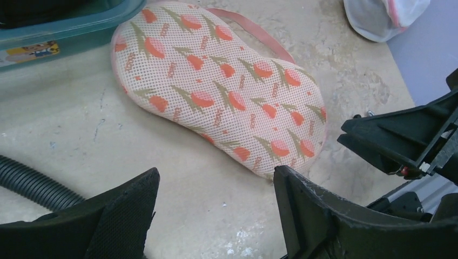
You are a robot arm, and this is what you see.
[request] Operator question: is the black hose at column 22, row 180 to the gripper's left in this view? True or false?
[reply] true
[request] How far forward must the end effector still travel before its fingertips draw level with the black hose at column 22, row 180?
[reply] 31mm along the approach axis.
